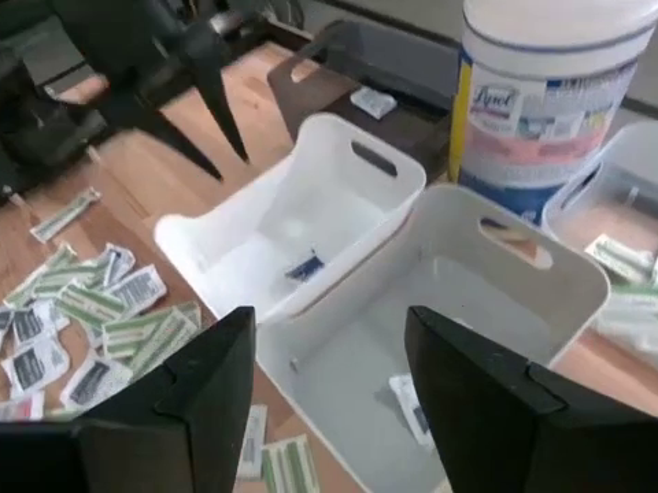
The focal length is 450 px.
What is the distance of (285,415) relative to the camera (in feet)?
1.079

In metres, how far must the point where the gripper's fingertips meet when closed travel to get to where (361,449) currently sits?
0.229

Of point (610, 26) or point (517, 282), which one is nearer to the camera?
point (610, 26)

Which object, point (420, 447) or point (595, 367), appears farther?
point (595, 367)

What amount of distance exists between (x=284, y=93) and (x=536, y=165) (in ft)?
0.876

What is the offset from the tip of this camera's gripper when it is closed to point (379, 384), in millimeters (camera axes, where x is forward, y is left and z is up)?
(221, -34, -83)

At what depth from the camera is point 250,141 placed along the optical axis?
52.8 centimetres

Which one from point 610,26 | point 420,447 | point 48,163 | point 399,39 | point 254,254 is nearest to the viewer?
point 610,26

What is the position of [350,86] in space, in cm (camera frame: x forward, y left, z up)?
(55.4, -2.5, 19.9)

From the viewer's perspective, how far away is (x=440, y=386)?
88 mm

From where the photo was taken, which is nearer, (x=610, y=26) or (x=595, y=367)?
(x=610, y=26)

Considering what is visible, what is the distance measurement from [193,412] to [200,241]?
34.8cm

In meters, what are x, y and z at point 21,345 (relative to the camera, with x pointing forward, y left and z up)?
(0.390, 0.288, -0.093)

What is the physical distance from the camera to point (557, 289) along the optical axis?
31.6 cm

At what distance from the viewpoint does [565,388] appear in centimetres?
6.8

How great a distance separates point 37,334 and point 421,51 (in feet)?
1.559

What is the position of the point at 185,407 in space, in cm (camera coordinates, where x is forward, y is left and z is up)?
(5.9, 2.0, -2.2)

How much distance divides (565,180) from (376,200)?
0.518 ft

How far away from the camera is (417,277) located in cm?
38.1

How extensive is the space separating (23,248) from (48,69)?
2488 millimetres

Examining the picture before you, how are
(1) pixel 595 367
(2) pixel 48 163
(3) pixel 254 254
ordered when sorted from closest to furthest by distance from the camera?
(1) pixel 595 367 < (3) pixel 254 254 < (2) pixel 48 163

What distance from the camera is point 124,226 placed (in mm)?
471

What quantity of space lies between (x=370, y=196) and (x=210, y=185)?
18.4 centimetres

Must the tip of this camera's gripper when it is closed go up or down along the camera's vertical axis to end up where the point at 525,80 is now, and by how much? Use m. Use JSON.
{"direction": "up", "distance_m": 0.118}

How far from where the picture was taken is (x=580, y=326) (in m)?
0.270

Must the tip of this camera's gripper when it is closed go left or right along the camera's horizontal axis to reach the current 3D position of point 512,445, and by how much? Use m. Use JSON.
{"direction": "right", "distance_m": 0.024}

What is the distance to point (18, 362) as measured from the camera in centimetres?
38.1
